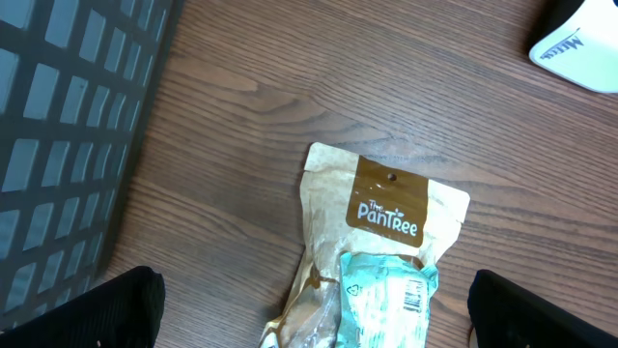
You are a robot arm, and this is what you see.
Tell me if the brown snack bag seen at (382,212) is up or down from the barcode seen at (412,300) in this photo. up
fingertips past the barcode after moving the gripper 6 centimetres forward? no
If the goal is to move the gripper toward the barcode, is the correct sideways direction left or right? right
Is the brown snack bag seen at (382,212) positioned left of the gripper? no
